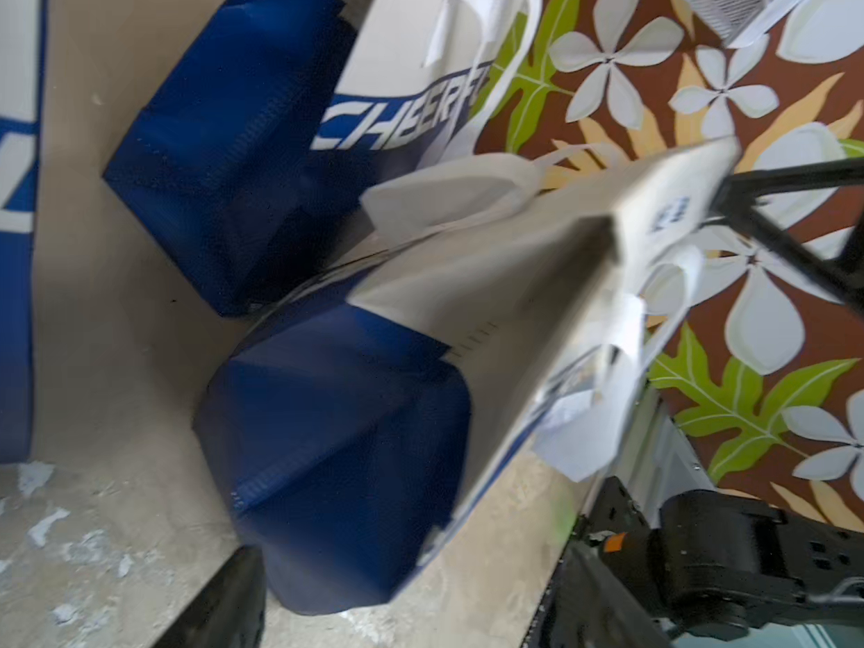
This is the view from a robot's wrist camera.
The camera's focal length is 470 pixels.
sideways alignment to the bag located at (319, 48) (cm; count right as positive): -4.8
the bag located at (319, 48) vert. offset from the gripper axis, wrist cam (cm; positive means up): 9.1
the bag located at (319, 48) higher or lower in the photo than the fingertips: higher
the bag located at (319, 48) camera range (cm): 22.7
